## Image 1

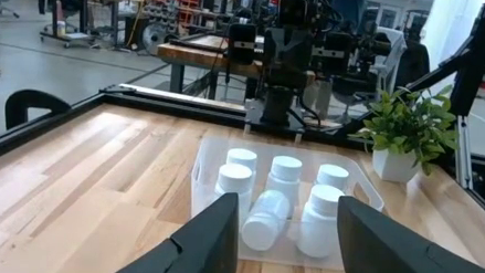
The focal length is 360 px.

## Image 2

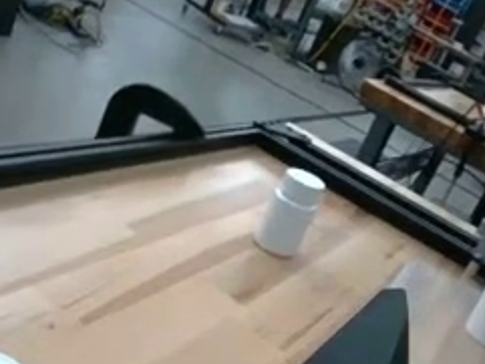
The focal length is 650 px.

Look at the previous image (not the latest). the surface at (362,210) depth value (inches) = 3.6
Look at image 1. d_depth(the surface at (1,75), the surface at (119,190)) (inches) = 114.2
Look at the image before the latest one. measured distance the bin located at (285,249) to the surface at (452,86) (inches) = 21.7
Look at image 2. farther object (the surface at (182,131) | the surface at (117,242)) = surface at (182,131)
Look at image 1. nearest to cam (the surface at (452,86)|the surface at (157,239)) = surface at (157,239)
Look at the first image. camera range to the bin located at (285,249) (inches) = 15.3
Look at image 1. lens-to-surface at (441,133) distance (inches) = 23.4
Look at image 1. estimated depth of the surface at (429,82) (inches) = 27.4
